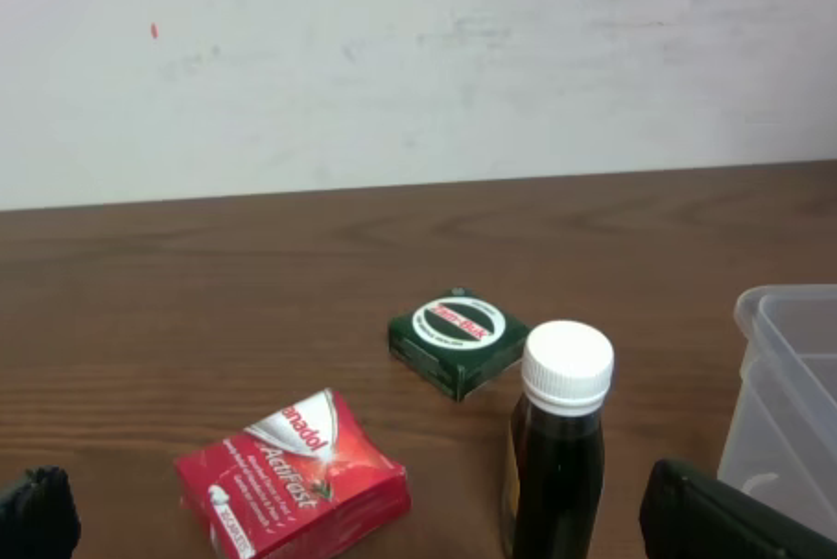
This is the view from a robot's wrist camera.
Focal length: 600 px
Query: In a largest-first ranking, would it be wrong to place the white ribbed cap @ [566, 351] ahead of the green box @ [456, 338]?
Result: yes
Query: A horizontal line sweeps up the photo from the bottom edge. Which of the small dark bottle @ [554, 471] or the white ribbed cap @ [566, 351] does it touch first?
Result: the small dark bottle
